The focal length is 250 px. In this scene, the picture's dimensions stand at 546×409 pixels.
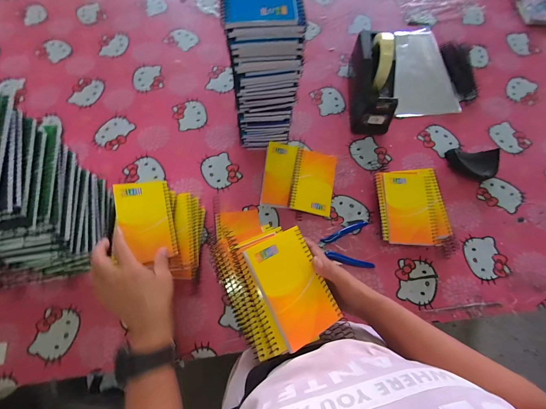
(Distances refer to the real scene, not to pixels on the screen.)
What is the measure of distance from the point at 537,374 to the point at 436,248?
4.123 ft

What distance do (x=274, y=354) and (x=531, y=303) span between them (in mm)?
489

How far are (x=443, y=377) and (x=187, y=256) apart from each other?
14.83 inches

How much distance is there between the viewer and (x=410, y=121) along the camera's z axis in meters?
0.592

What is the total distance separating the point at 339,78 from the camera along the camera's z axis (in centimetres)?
61.3

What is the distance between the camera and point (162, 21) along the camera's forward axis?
2.233 ft

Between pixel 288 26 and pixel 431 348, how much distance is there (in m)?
0.420

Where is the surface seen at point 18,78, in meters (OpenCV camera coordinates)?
(-0.612, -0.304, 0.613)

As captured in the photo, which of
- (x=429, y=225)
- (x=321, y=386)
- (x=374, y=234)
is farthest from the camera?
(x=374, y=234)

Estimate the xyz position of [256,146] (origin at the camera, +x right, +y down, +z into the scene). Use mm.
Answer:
(-35, -123, 541)

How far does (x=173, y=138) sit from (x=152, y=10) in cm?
41.0

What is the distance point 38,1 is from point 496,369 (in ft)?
4.060

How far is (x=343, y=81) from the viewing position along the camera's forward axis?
1.995 ft

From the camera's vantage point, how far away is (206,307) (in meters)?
0.449

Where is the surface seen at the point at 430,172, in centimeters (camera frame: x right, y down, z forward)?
(30.5, -6.3, 49.3)

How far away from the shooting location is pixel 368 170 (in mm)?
535

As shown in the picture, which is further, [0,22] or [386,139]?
[0,22]

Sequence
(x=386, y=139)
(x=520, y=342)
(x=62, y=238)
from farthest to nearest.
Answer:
(x=520, y=342), (x=386, y=139), (x=62, y=238)

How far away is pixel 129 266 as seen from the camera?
12.76 inches

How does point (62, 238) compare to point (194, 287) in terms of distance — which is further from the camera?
point (194, 287)

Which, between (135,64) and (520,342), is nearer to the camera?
(135,64)

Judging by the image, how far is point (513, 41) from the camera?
0.682 m

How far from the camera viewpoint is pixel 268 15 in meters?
0.288
